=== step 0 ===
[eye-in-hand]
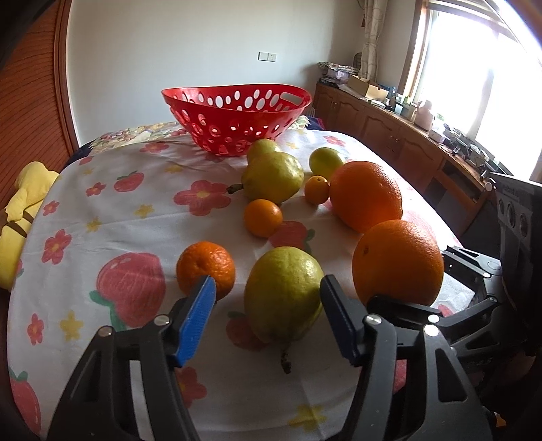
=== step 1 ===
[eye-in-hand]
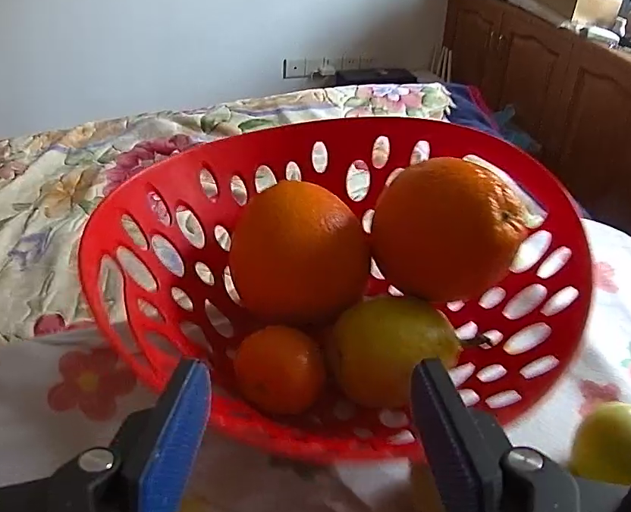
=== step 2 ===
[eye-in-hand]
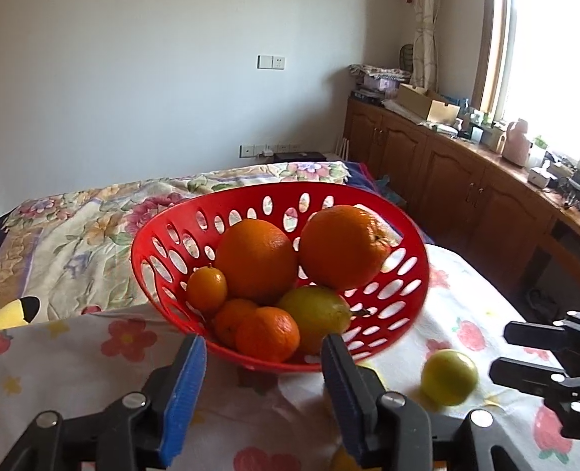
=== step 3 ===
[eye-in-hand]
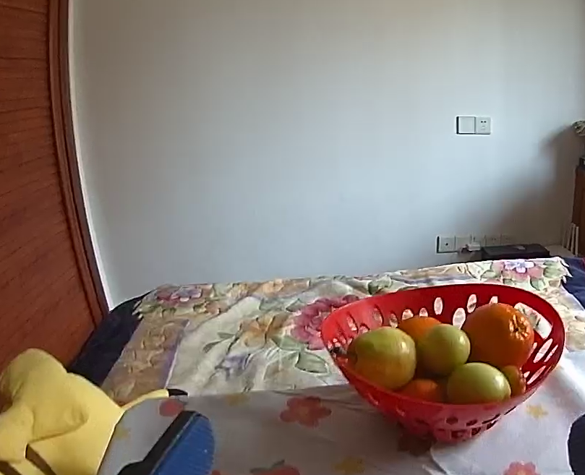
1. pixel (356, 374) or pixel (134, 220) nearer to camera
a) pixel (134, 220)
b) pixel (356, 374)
b
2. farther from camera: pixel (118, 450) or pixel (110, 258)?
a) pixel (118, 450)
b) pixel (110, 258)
b
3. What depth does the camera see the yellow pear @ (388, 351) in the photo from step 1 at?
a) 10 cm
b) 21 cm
b
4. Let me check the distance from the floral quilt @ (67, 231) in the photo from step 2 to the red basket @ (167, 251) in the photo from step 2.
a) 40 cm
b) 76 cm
b
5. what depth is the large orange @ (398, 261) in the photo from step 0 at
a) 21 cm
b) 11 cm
b
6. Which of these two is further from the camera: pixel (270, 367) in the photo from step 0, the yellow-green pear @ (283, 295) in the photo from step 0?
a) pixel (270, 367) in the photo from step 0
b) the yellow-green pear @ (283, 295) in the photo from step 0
a
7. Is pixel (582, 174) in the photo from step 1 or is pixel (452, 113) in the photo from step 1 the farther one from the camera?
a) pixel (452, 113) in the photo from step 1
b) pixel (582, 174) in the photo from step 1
b
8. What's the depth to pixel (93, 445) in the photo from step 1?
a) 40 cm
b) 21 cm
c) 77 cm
b
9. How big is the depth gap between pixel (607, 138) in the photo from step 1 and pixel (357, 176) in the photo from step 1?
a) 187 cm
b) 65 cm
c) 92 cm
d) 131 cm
c
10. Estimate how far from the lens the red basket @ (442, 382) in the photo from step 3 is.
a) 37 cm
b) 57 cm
a
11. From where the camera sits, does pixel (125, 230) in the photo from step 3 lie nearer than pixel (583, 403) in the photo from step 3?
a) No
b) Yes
a
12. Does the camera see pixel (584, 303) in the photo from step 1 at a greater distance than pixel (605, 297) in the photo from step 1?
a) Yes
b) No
b
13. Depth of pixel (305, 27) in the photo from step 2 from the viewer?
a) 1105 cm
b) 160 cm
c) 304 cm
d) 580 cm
b
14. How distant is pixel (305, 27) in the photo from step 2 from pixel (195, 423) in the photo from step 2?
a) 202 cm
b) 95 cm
a
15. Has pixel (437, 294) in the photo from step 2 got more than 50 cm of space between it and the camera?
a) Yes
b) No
b
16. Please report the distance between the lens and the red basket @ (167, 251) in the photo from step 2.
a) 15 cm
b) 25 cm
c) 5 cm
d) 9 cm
b
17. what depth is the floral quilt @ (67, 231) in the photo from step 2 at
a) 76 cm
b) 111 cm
a
